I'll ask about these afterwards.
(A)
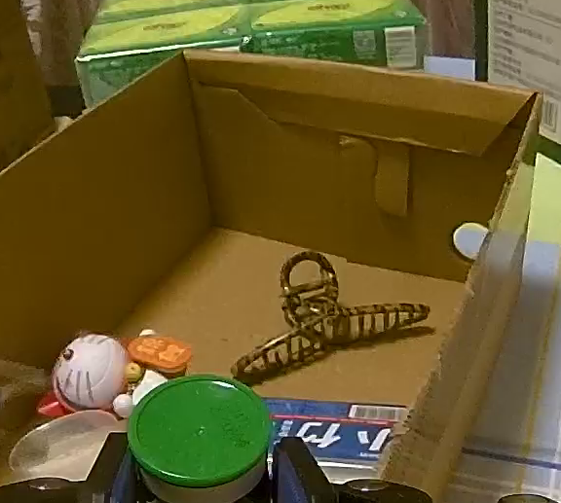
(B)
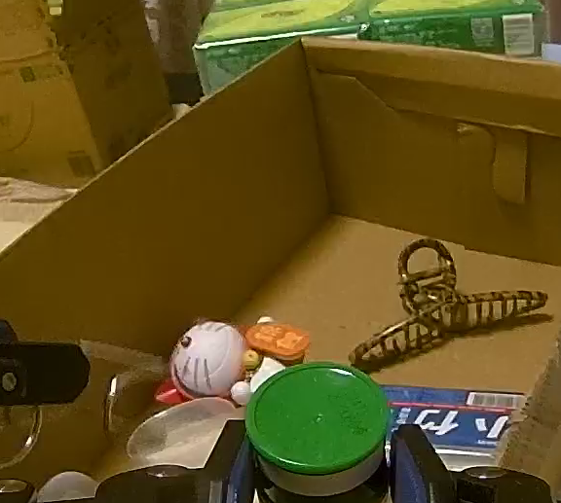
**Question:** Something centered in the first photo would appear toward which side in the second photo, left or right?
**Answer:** right

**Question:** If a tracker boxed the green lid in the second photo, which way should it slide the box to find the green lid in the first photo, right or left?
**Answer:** left

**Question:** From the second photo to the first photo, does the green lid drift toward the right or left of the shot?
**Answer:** left

